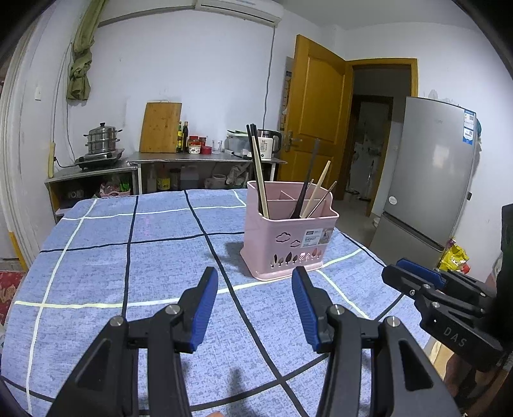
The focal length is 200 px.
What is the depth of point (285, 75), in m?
1.605
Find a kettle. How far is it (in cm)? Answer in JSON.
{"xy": [269, 139], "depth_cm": 138.4}
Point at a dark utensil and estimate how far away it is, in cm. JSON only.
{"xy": [296, 213], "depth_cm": 32.2}
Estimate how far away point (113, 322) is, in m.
0.061
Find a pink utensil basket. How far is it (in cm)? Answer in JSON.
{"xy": [278, 243], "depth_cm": 29.4}
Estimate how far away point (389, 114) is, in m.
2.131
